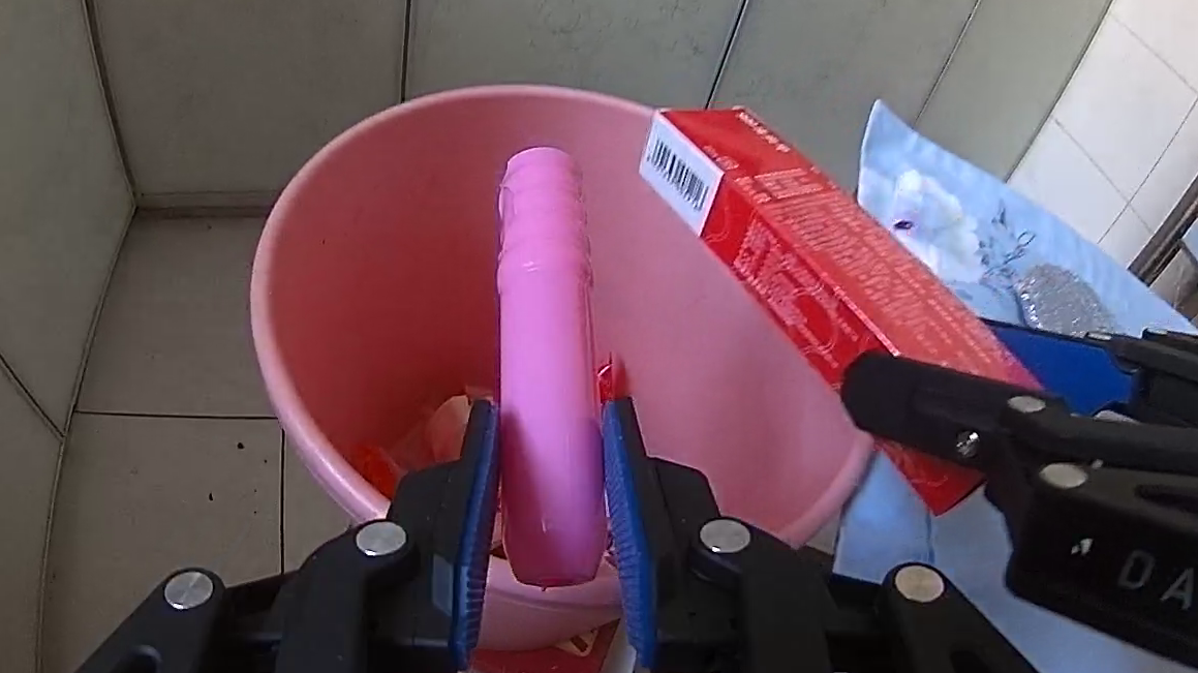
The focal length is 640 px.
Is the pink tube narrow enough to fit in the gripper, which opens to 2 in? yes
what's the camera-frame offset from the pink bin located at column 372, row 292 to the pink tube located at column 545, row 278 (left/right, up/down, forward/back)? right: 3.0 in, then up: 0.4 in, then back: 4.9 in
